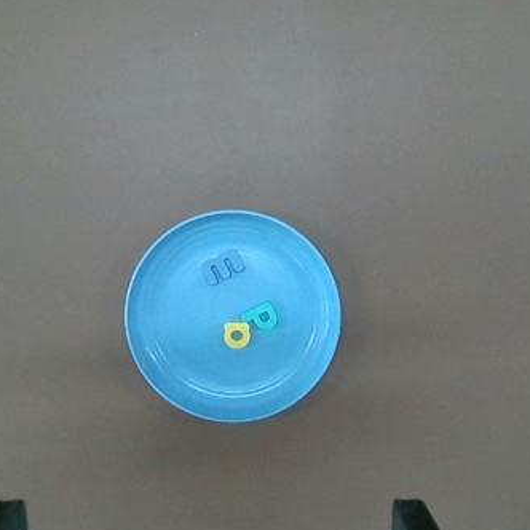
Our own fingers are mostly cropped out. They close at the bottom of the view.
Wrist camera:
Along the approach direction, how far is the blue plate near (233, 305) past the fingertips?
42 cm.

